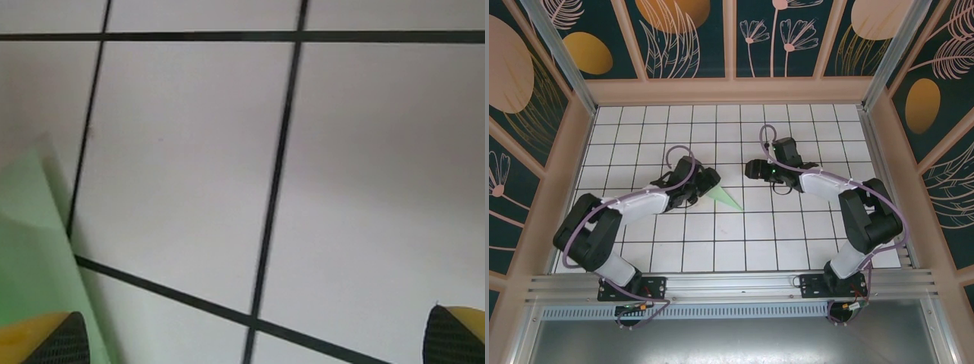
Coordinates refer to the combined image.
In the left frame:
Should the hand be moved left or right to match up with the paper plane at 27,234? From what I can see, left.
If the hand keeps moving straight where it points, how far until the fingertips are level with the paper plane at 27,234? Approximately 130 mm.
